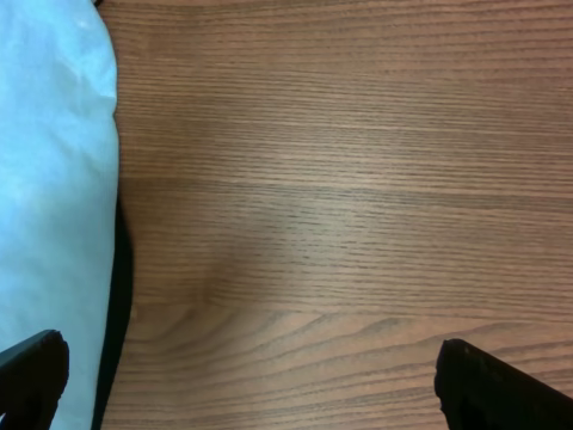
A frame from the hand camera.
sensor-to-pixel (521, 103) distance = 29.5 centimetres.
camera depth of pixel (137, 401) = 26.4 centimetres.
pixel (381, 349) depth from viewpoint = 28.6 centimetres.
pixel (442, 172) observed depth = 28.9 centimetres.
